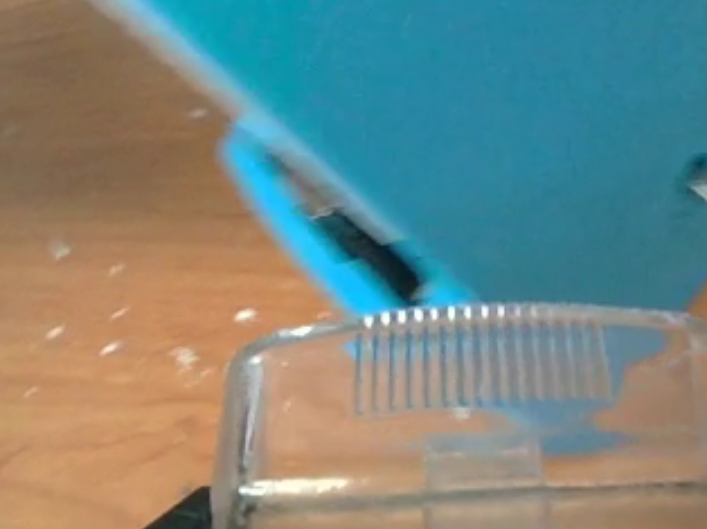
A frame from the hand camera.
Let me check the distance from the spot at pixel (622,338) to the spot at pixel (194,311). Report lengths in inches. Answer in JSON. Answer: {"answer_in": 8.9}
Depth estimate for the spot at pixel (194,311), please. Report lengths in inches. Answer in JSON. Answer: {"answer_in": 11.4}
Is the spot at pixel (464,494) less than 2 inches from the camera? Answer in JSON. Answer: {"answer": false}
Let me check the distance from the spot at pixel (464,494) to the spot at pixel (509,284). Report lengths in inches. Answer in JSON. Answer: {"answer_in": 3.3}
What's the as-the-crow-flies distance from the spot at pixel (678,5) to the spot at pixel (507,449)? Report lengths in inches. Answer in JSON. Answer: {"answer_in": 3.8}
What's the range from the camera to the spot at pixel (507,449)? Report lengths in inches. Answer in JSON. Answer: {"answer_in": 2.9}
